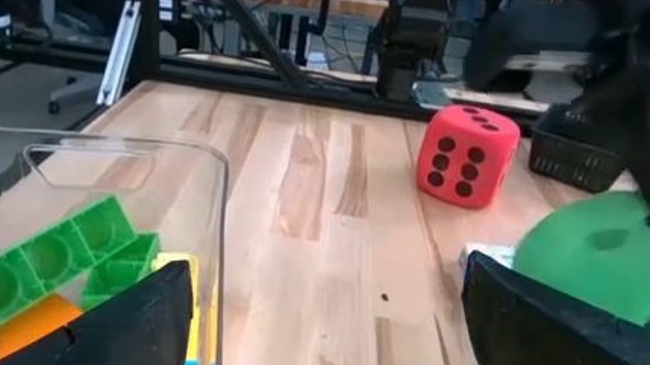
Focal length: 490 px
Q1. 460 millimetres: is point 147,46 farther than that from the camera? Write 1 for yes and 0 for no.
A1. 1

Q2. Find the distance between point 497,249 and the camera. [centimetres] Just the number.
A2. 43.6

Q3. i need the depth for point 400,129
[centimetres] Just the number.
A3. 67.6

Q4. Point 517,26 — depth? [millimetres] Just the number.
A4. 228

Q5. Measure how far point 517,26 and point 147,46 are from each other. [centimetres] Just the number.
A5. 56.3

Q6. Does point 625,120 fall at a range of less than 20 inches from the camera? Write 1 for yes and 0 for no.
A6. 1

